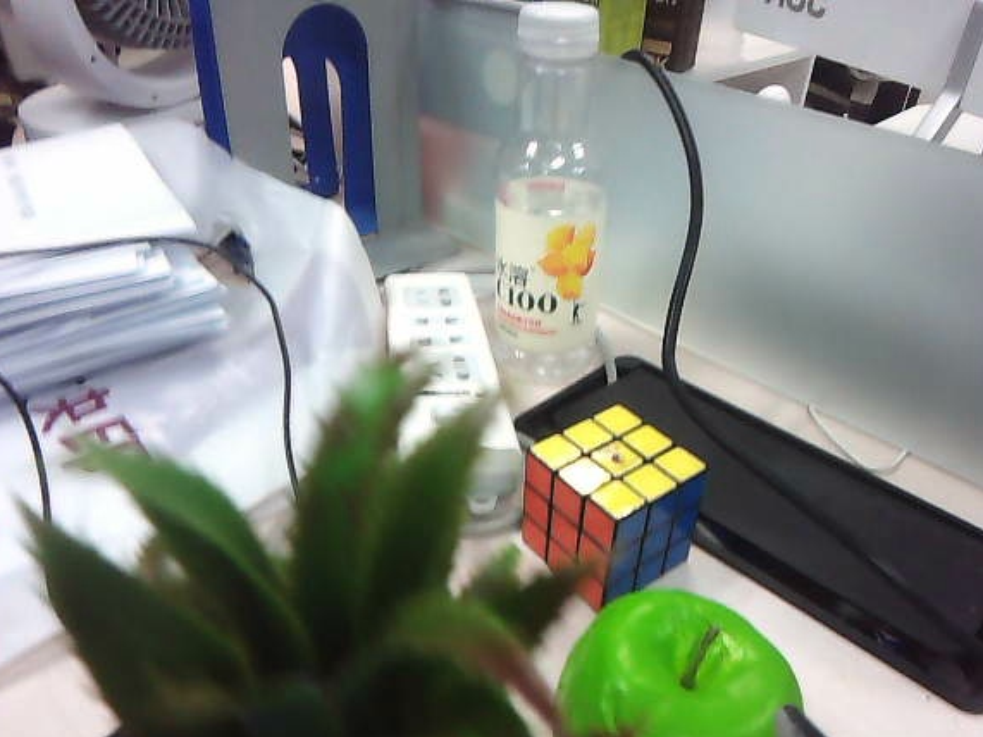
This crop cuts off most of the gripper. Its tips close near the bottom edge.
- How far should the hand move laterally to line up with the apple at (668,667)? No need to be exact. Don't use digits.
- Right two inches.
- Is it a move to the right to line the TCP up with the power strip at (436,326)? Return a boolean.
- False
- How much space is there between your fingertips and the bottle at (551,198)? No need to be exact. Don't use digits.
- Fourteen inches.
